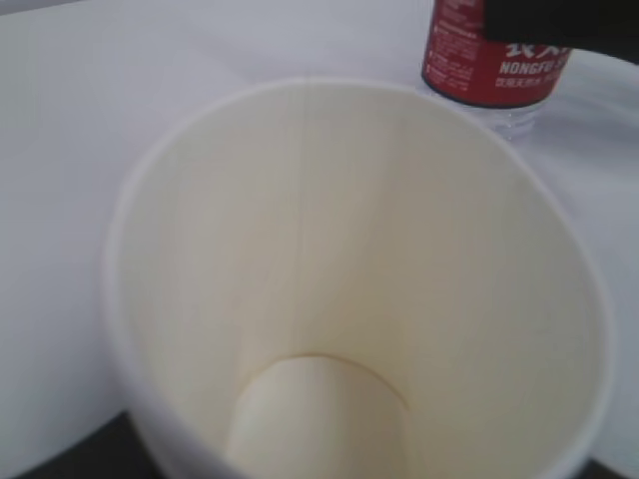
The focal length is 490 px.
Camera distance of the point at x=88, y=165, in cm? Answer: ~21.8 centimetres
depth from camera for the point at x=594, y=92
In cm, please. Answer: ~35.8 centimetres
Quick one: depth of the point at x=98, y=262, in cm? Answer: ~17.4 centimetres
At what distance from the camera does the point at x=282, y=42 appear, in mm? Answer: ~360 millimetres
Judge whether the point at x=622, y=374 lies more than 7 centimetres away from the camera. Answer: yes
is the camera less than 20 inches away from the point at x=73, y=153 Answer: yes
